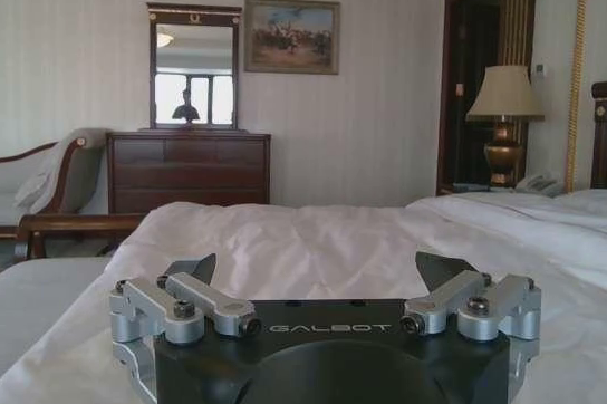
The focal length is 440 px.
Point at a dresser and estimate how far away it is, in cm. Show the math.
Location: (161, 166)
Edge pixels: (109, 172), (268, 168)
Apparent size = sqrt((268 - 109)^2 + (172 - 168)^2) = 159 px
Physical size ≈ 112.6 cm
Distance from the camera = focal length * physical size / apparent size = 440 * 112.6 / 159 = 311.6 cm
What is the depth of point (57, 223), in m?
1.648
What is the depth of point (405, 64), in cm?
388.0
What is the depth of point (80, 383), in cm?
51.1
